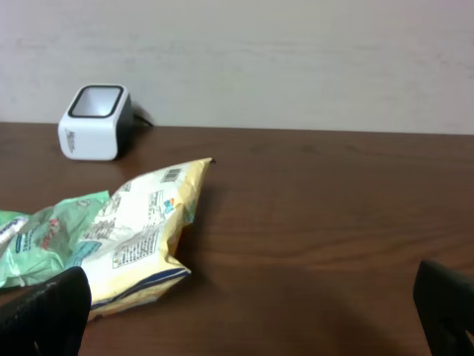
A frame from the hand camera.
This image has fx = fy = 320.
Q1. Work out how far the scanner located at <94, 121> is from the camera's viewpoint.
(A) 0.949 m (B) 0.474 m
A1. (B)

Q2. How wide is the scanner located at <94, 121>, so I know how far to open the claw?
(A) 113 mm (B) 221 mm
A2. (A)

